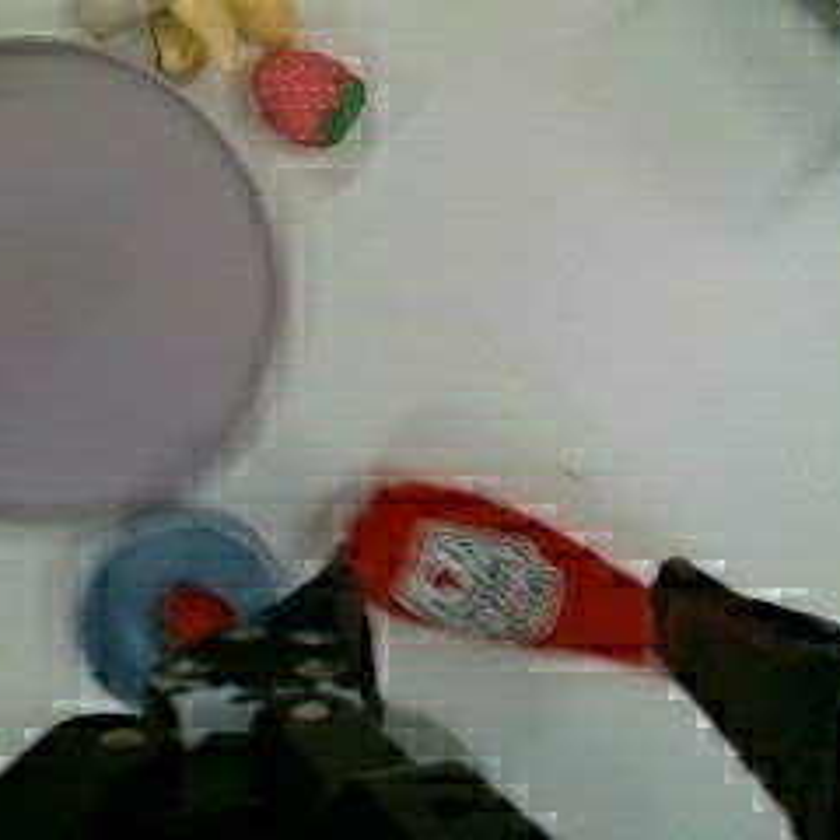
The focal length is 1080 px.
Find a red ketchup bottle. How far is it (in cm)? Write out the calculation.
Pixel: (502, 582)
Endpoints: (482, 640), (524, 513)
Size in the image = √((524 − 482)² + (640 − 513)²) = 134 px
True size ≈ 7.1 cm
Depth = focal length × true size ÷ size in the image = 1080 × 7.1 ÷ 134 = 57.2 cm
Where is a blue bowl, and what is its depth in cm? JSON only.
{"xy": [162, 593], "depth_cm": 56.3}
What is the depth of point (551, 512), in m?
0.59
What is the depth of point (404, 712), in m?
0.58
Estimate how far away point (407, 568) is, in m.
0.56
